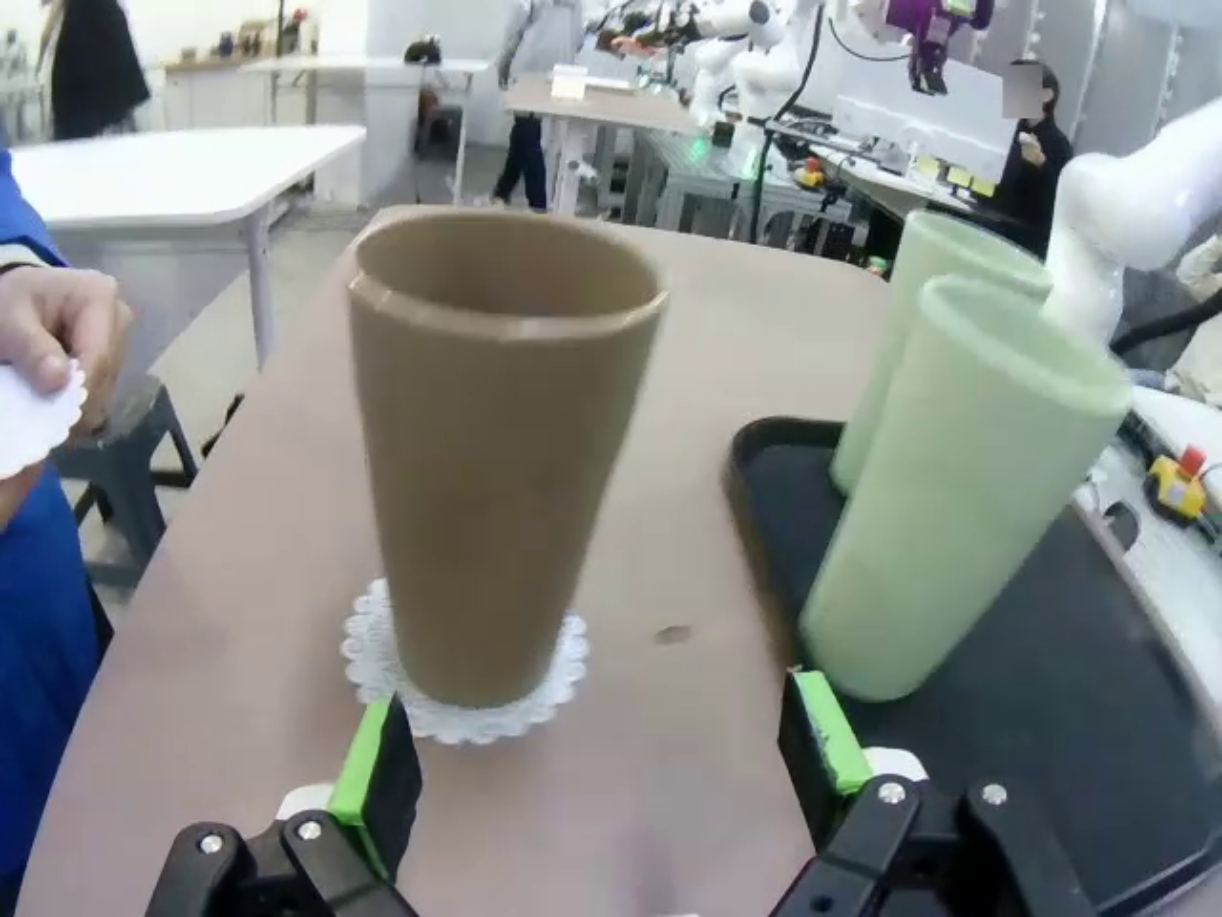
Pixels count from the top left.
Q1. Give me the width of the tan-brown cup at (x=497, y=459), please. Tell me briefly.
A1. Close to 7.0 cm.

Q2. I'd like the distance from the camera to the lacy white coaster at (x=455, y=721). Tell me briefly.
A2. About 24.0 cm from the camera.

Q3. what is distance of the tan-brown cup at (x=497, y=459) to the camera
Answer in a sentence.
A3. I'd say 16.6 cm.

